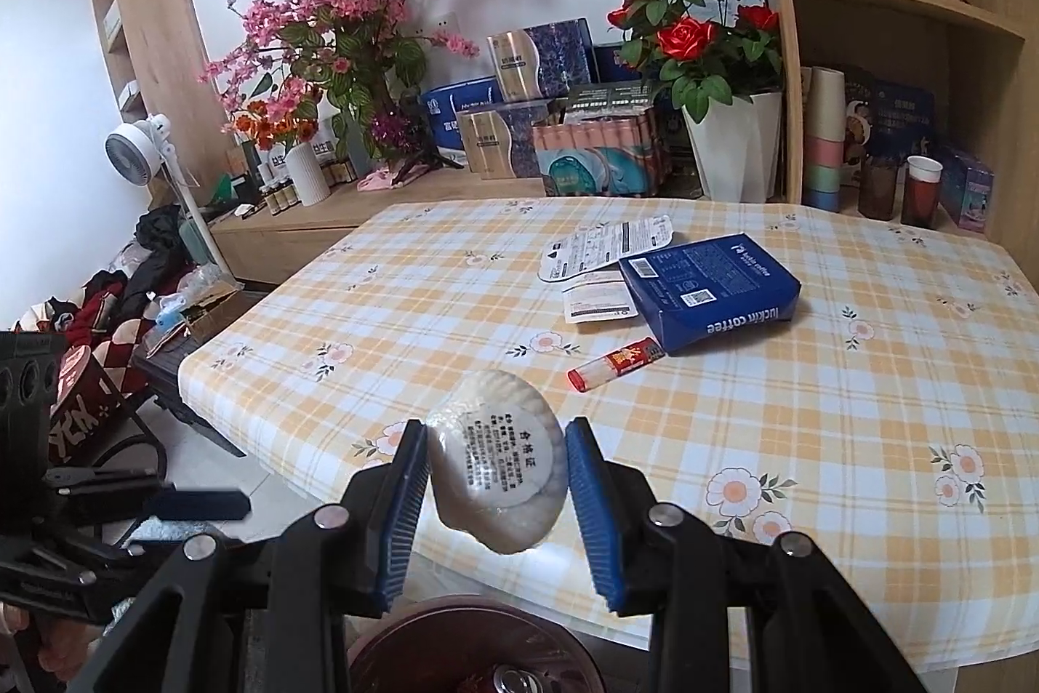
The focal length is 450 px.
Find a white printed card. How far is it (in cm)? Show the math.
Position in the image: (603, 250)
Endpoints: (539, 267), (671, 220)
Size in pixels = sqrt((671 - 539)**2 + (267 - 220)**2) = 140 px
True size ~ 17.0 cm
Distance from the camera = focal length * true size / size in pixels = 450 * 17.0 / 140 = 54.6 cm
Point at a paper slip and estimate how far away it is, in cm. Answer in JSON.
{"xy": [599, 305], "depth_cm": 43.0}
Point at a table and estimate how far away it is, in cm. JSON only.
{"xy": [861, 381], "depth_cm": 28.4}
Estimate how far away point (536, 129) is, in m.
0.711
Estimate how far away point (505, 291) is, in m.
0.523
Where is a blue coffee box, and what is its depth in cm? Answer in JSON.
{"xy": [712, 290], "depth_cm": 36.8}
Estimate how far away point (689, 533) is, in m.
0.072
